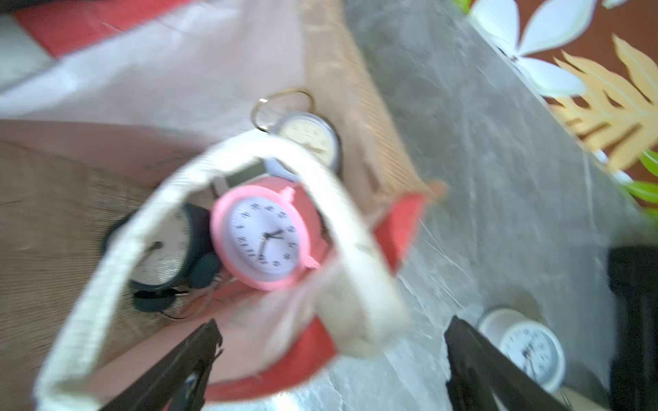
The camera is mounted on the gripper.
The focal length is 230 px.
**Question:** distance from camera to point (584, 57)? In mm, please. Just the number.
**Answer:** 351

**Question:** distance from camera to point (129, 37)? In mm, please. Just the number.
**Answer:** 145

**Question:** distance from camera to point (501, 114)? In mm, please. Just the number.
**Answer:** 389

**Question:** distance from camera to point (452, 99)? In mm, please. Just the number.
**Answer:** 386

**Question:** distance from camera to point (296, 203)? In mm, please. Just the number.
**Answer:** 214

**Question:** distance from camera to point (576, 100)? In mm, please. Just the number.
**Answer:** 389

**Question:** how far is point (296, 203) from point (584, 57) in real life
In mm, please. Just the number.
**Answer:** 490

